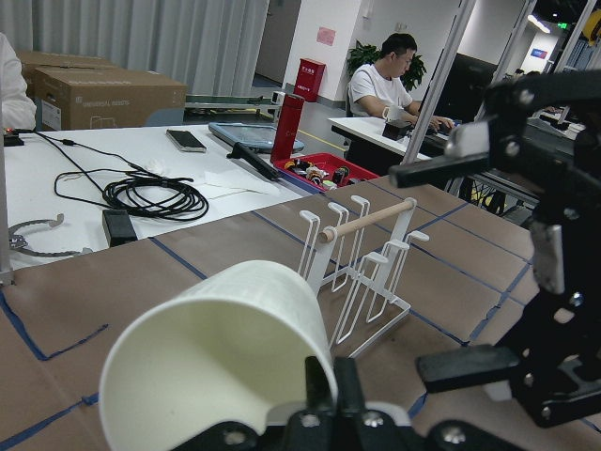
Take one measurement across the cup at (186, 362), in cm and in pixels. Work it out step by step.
Actual span ≈ 8.0 cm
Edge pixels: (101, 382), (325, 331)
Apparent span = sqrt((325 - 101)^2 + (382 - 331)^2) = 230 px
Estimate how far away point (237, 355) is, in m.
0.206
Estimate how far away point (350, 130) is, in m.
2.111
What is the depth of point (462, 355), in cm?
21.9
